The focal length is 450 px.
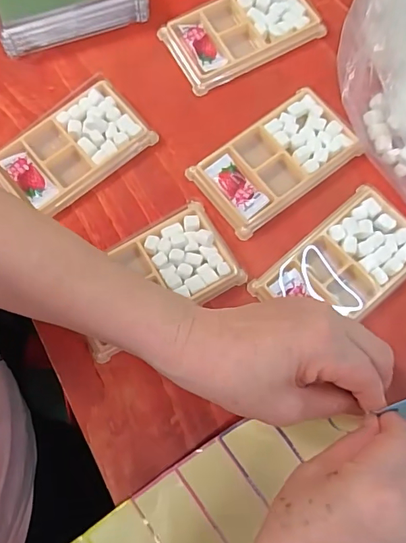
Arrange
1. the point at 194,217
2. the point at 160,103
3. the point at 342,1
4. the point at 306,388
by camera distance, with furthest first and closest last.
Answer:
the point at 342,1 > the point at 160,103 > the point at 194,217 > the point at 306,388

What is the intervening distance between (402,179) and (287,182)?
0.10m

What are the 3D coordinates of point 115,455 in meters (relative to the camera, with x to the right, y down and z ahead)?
(-0.069, 0.142, 0.329)

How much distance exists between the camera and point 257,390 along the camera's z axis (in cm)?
24.1

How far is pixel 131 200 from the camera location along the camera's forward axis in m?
0.39

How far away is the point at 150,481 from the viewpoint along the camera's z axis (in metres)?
0.32

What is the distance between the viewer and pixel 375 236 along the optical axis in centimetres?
38.6

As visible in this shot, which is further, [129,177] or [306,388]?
[129,177]

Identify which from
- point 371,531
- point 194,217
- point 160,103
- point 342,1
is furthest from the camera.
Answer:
point 342,1

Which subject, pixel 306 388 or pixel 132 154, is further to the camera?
pixel 132 154

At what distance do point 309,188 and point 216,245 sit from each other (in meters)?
0.10

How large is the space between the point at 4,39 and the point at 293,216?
1.005ft

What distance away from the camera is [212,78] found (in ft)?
1.40

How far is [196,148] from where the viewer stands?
1.344 ft

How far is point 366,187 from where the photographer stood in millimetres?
402

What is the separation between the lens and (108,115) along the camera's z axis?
0.40 m

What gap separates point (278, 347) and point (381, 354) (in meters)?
0.07

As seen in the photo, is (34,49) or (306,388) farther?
(34,49)

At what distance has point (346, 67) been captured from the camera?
1.313 ft

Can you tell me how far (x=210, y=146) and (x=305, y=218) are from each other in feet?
0.35

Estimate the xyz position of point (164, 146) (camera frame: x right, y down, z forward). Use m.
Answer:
(-0.037, -0.111, 0.407)

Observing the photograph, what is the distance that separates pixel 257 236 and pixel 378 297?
10.8 cm

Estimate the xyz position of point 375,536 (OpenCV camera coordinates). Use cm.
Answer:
(7.2, 11.3, 19.3)
